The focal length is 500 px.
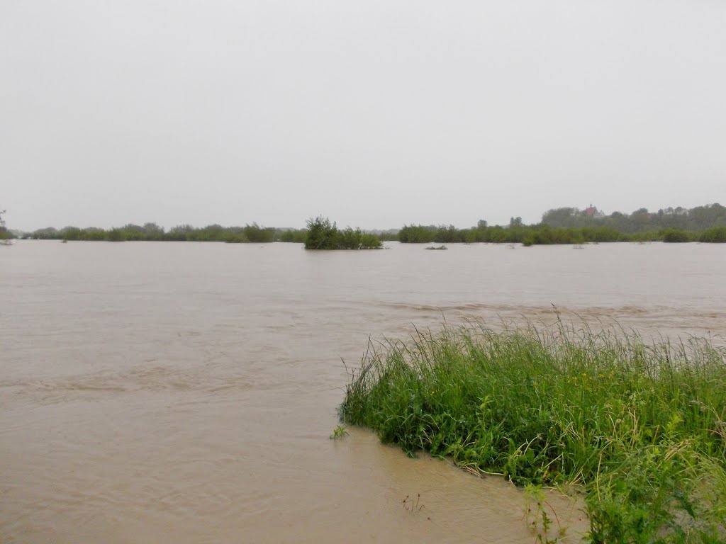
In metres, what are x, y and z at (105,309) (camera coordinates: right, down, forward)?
(-7.25, 1.07, 14.00)

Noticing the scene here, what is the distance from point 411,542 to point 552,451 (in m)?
1.56

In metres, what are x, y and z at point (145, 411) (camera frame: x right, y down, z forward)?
(-2.64, 1.70, 6.04)

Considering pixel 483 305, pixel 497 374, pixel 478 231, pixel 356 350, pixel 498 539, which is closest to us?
pixel 498 539

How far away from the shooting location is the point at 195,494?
4066 millimetres

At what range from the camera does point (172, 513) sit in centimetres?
379

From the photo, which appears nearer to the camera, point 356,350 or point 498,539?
point 498,539

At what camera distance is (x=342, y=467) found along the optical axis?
14.9ft

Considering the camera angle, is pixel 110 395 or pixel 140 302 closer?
pixel 110 395

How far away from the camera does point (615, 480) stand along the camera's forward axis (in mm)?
3535

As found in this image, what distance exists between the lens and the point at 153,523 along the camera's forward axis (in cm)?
366

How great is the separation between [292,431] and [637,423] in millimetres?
3364

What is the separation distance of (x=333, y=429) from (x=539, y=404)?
223 centimetres

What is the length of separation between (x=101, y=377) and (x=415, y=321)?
7274mm

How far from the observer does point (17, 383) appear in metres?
7.21

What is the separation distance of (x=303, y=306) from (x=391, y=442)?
10.5 metres

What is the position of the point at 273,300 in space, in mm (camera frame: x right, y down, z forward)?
(-2958, 947, 16422)

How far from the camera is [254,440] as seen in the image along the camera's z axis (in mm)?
5191

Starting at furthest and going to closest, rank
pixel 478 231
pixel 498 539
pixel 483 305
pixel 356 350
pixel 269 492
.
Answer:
1. pixel 478 231
2. pixel 483 305
3. pixel 356 350
4. pixel 269 492
5. pixel 498 539

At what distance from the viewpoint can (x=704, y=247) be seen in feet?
172

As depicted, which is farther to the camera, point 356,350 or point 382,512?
point 356,350

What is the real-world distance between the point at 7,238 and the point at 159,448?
87229 millimetres

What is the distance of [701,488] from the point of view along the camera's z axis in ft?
11.4
